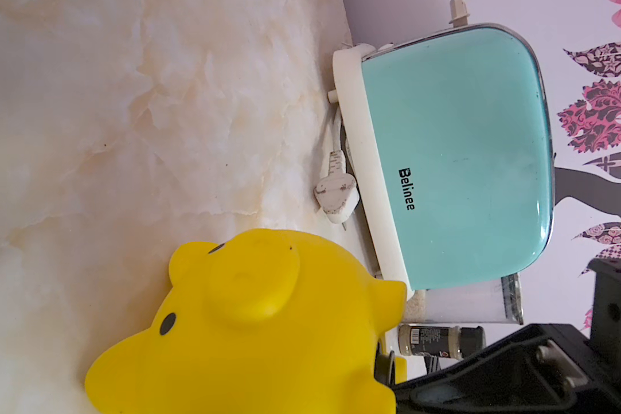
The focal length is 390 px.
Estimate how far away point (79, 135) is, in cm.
15.4
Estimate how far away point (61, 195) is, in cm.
14.5
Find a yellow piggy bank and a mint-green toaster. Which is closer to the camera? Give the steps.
Yellow piggy bank: at (249, 366), depth ≈ 12.1 cm
Mint-green toaster: at (444, 108), depth ≈ 37.7 cm
Depths: 12.1 < 37.7
Answer: yellow piggy bank
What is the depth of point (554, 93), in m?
0.53
